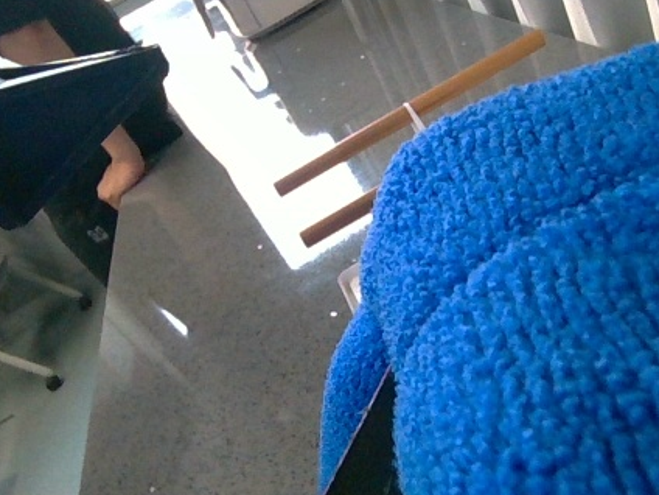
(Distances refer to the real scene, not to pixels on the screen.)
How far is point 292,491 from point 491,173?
1.366 feet

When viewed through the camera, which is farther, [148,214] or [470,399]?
[148,214]

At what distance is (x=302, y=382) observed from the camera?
1.722 ft

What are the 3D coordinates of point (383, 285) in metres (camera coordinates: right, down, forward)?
(0.007, 0.005, 0.075)

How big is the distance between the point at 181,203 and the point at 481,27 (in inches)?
21.71

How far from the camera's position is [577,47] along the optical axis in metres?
0.766

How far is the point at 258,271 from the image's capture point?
2.325 ft

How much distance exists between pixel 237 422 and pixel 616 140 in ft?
1.641

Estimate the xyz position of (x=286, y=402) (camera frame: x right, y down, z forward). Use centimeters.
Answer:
(-3.4, 12.6, 51.6)

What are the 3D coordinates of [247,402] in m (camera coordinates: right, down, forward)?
(-0.068, 0.131, 0.541)

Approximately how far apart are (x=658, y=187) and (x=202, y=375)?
0.578 metres

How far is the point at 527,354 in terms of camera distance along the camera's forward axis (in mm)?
58

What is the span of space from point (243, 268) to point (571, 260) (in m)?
0.687

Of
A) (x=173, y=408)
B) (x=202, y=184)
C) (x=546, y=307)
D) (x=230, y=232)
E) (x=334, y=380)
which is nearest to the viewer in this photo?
(x=546, y=307)

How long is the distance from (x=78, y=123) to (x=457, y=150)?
7.76 inches

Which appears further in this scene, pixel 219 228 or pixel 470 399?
pixel 219 228

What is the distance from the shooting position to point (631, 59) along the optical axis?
69 millimetres

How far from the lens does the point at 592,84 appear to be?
69 millimetres

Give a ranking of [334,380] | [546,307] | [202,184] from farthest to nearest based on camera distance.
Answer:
[202,184] > [334,380] > [546,307]

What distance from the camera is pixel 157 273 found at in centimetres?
84.2

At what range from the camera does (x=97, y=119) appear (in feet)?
0.773

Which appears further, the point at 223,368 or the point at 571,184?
the point at 223,368

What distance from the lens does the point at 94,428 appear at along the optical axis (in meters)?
0.630
